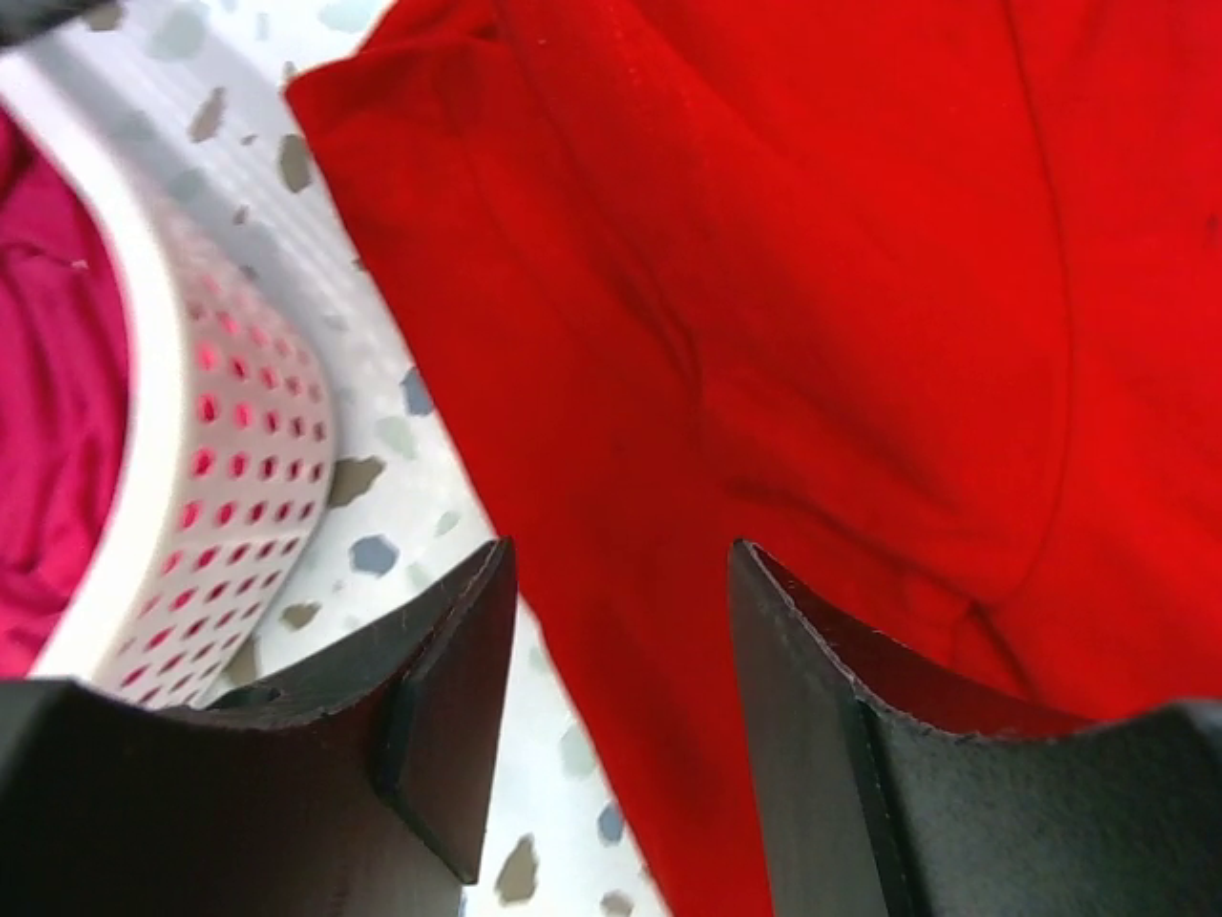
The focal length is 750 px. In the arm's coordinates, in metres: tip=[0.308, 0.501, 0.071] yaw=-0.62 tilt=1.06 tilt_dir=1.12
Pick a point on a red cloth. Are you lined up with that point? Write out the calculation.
Red cloth: at (846, 285)
Spot straight below the gripper: (670, 567)
Gap right in the picture ≈ 0.045 m
Gap up in the picture ≈ 0.062 m
Picture right, in the arm's axes = (cos(yaw), sin(yaw)) = (cos(-0.62), sin(-0.62)) = (0.814, -0.581)
Picture up, in the arm's axes = (-sin(yaw), cos(yaw)) = (0.581, 0.814)
Move = gap right × picture right + gap up × picture up = 0.045 × (0.814, -0.581) + 0.062 × (0.581, 0.814) = (0.073, 0.024) m
New position = tip + move = (0.308, 0.501) + (0.073, 0.024) = (0.381, 0.525) m
Length of the move = √(0.073² + 0.024²) = 0.077 m
Lined up (within 0.02 m)? 0.077 ≥ 0.02, so no
